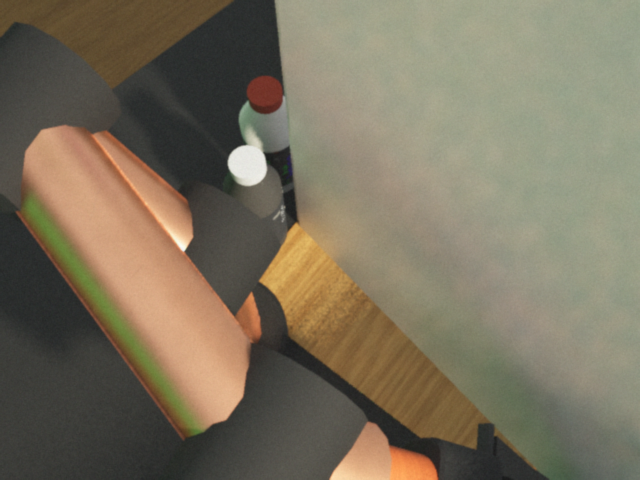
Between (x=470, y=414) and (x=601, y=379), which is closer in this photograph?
(x=601, y=379)

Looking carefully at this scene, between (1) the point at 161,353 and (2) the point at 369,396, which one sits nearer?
(1) the point at 161,353

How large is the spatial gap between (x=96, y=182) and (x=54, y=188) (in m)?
0.02

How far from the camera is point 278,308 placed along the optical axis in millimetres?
722

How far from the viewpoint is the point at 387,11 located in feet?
1.24

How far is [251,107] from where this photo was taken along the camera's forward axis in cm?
68.4

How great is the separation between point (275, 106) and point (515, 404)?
0.31 meters

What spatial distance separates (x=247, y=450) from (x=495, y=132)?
206 mm

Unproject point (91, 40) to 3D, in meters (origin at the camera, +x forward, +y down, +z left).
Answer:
(1.990, -0.498, 0.570)

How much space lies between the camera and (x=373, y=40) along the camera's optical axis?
40.8 centimetres

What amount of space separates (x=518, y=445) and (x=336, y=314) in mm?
200

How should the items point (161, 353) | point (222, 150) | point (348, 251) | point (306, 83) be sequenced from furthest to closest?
point (222, 150), point (348, 251), point (306, 83), point (161, 353)

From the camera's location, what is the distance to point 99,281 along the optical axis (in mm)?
448

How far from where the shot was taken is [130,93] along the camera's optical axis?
85.1 centimetres

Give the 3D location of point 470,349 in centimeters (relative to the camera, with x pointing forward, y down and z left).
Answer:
(62.2, 8.5, -11.7)

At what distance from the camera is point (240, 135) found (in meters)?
0.83

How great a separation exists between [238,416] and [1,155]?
19.8 centimetres

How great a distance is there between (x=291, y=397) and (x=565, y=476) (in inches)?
12.79

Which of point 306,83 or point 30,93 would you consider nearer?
point 30,93

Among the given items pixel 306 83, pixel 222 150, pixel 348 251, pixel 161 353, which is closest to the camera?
pixel 161 353

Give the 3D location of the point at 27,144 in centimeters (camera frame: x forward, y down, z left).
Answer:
(45.9, -5.5, 16.8)

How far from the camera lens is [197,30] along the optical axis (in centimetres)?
88.0

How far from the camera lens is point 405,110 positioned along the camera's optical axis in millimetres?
433
